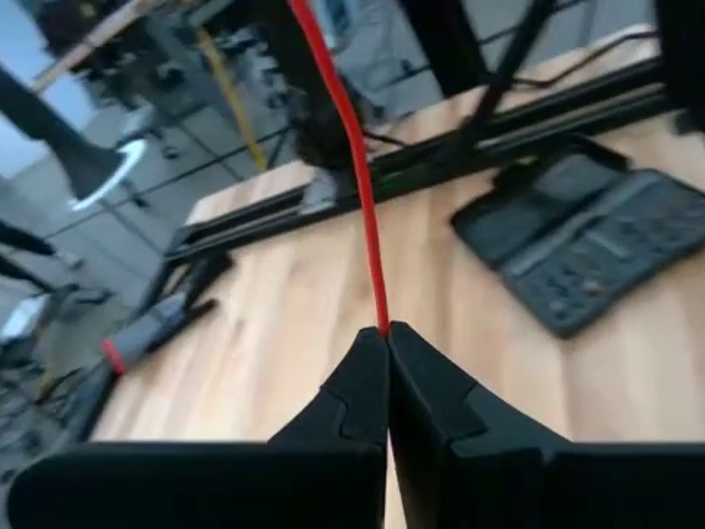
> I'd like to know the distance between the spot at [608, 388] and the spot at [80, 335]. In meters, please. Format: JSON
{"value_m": 2.92}
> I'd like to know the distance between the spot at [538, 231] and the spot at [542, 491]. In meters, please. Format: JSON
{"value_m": 0.43}
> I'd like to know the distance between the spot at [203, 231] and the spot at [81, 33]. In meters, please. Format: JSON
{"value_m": 2.77}
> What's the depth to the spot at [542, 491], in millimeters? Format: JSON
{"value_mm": 39}
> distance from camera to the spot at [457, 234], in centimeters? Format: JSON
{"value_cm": 50}
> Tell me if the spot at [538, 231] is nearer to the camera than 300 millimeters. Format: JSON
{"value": false}
